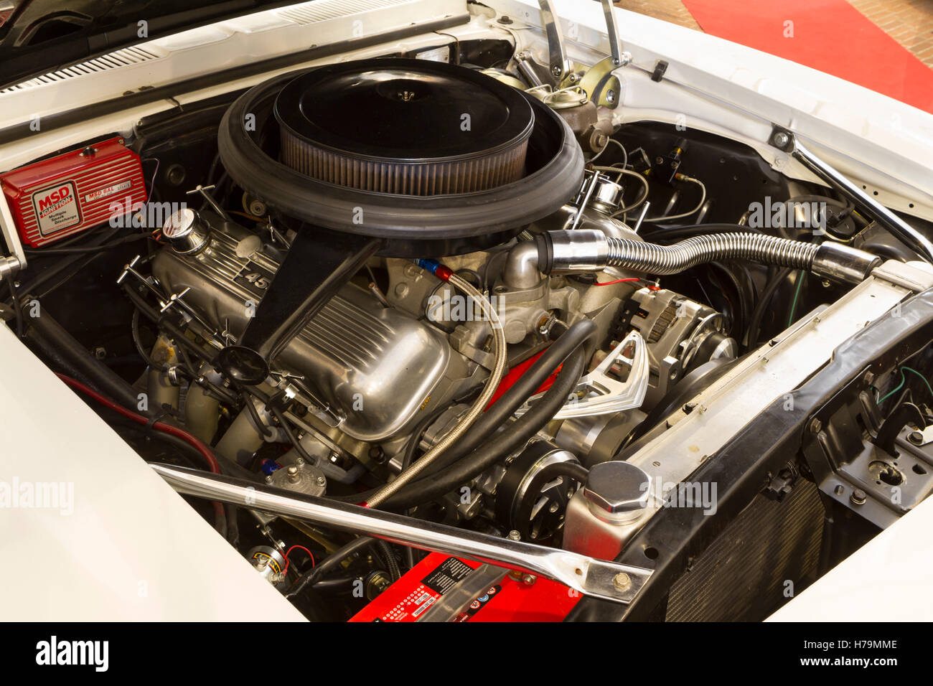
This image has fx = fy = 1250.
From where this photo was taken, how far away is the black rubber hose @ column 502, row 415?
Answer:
1.62 m
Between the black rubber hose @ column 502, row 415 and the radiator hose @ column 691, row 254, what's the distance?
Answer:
0.44 m
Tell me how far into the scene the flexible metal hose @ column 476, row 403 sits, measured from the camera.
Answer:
1.60 m
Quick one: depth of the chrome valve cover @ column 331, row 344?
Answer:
1.72 m
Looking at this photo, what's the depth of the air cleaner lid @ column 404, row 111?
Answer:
1.68 m
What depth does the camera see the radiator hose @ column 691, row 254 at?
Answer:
1.86 m
